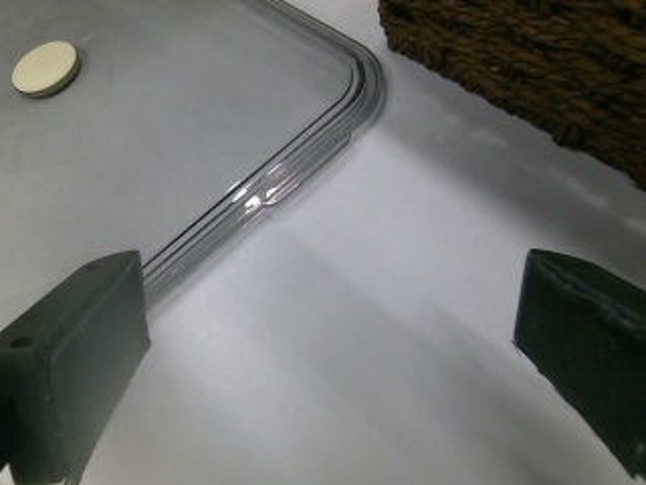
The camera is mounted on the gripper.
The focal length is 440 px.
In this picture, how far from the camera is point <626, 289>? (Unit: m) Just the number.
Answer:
0.076
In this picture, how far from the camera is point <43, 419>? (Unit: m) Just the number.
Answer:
0.057
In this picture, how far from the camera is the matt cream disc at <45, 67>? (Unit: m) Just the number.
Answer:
0.209
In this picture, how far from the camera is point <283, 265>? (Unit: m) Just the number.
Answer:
0.146
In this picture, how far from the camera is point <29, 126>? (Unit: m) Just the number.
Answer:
0.199
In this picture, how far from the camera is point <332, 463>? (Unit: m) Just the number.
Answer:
0.117
